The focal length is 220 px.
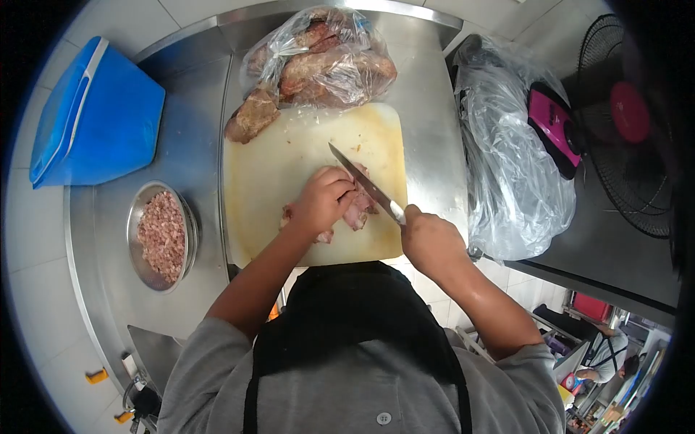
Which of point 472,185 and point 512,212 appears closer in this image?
point 512,212

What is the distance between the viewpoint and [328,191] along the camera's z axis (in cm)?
35.7

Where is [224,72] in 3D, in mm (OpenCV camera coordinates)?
(-330, -409, 421)

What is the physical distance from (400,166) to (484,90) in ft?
1.013

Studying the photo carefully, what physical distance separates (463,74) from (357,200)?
46.2cm

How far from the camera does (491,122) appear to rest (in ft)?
1.311

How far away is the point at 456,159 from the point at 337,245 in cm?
35.9

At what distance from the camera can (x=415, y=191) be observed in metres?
0.485

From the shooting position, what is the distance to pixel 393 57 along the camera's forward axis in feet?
1.502

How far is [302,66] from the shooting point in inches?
12.76

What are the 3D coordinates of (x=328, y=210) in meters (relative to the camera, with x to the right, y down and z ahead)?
(-0.032, -0.025, 0.362)

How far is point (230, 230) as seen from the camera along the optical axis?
1.415 feet

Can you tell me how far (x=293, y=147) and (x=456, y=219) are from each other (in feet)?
1.345

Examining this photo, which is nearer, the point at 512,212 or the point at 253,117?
the point at 253,117

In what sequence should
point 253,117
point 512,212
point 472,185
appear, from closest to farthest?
point 253,117
point 512,212
point 472,185

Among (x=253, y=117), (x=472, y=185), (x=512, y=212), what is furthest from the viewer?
(x=472, y=185)

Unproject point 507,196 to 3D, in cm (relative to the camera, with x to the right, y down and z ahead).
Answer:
(37.4, -6.8, 42.2)

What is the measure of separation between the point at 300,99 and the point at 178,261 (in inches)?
17.00

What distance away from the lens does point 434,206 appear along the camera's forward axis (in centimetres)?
49.2

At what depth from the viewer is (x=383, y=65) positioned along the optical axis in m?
0.372

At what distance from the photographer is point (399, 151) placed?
17.43 inches

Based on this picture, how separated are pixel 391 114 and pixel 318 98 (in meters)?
0.164
